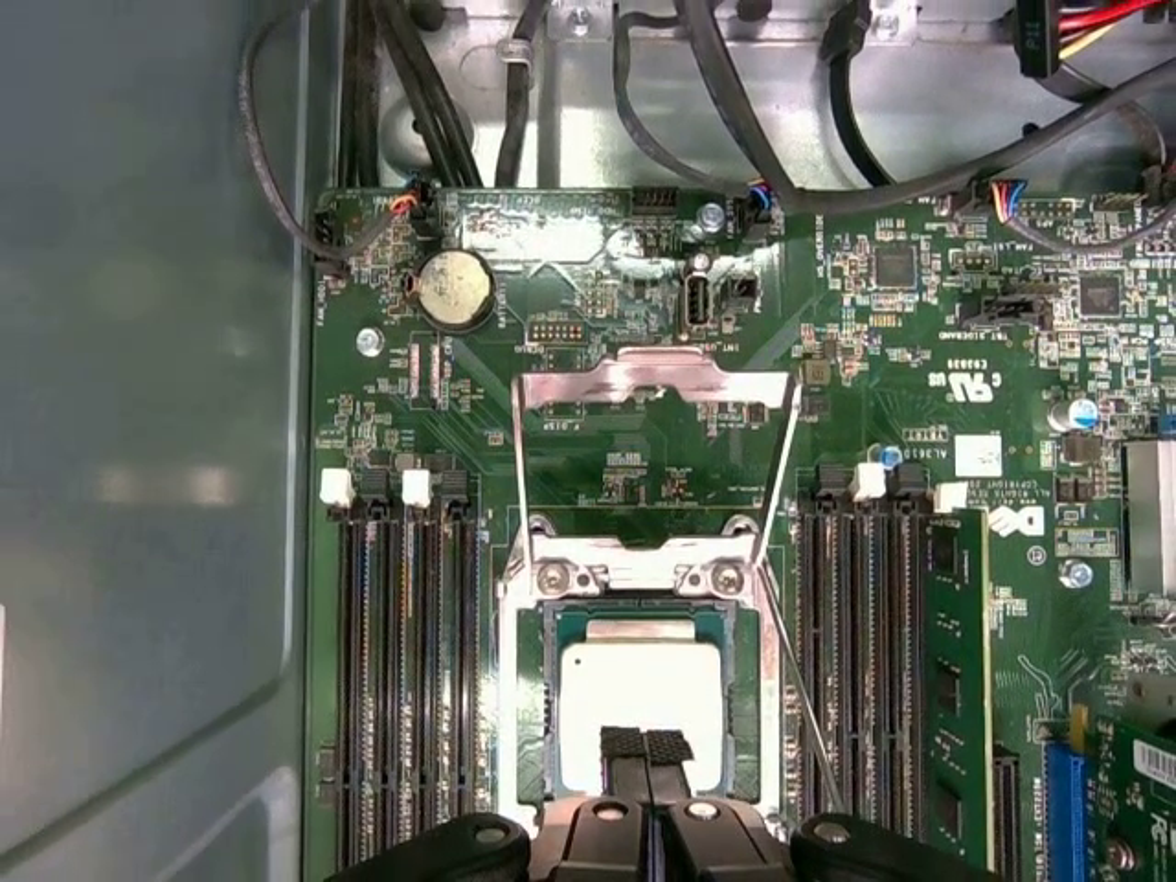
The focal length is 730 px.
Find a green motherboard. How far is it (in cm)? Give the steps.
Pixel: (917, 384)
Edges: (311, 535), (1129, 535)
Size in pixels = 1129 - 311 = 818 px
Actual size ~ 22.5 cm
Depth = focal length * actual size / size in pixels = 730 * 22.5 / 818 = 20.1 cm
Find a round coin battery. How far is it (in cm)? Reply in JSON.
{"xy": [452, 287], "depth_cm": 19.7}
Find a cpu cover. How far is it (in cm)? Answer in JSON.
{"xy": [653, 377], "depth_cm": 15.1}
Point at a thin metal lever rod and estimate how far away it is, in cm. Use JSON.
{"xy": [794, 671], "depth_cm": 19.1}
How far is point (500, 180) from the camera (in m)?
0.218
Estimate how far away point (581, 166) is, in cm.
21.9
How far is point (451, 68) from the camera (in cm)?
22.4
